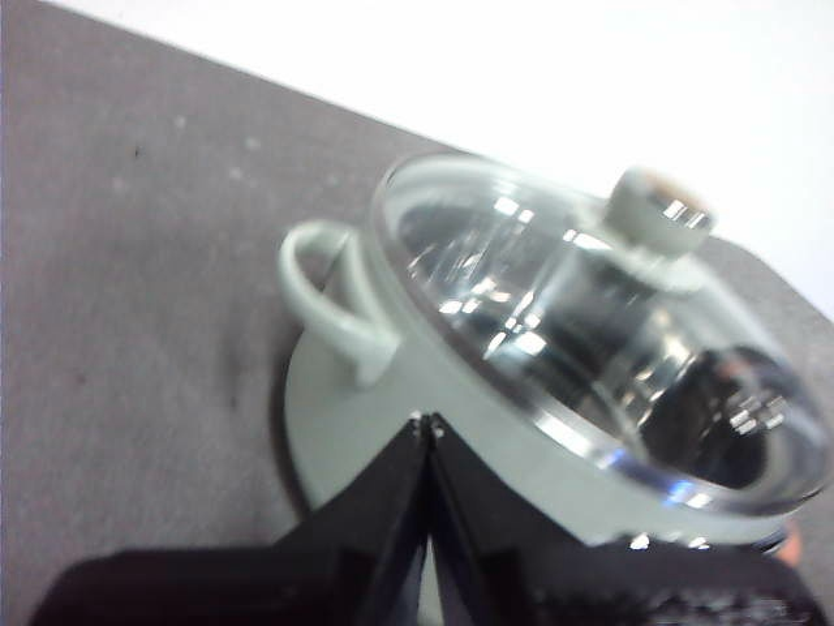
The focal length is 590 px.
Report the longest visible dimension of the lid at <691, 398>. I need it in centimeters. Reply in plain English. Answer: I'd say 23.3 centimeters.
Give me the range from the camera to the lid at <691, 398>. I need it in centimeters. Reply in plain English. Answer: Its depth is about 32.1 centimeters.
